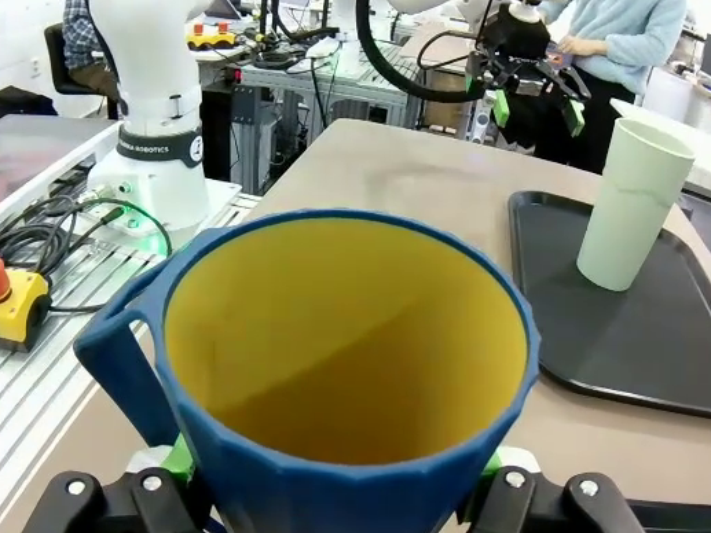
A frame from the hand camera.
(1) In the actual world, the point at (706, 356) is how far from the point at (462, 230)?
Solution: Around 11.5 inches.
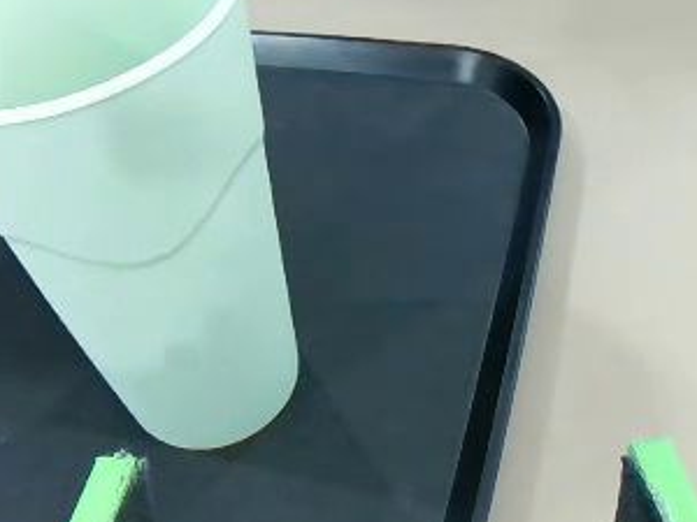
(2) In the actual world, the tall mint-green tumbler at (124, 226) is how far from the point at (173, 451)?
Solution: Around 5.0 inches.
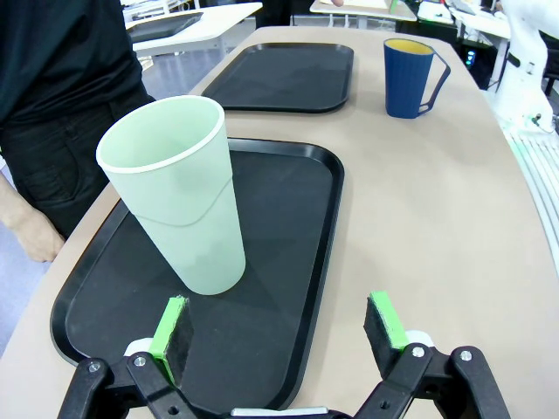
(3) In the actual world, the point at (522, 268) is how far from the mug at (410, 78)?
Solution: Around 11.8 inches.
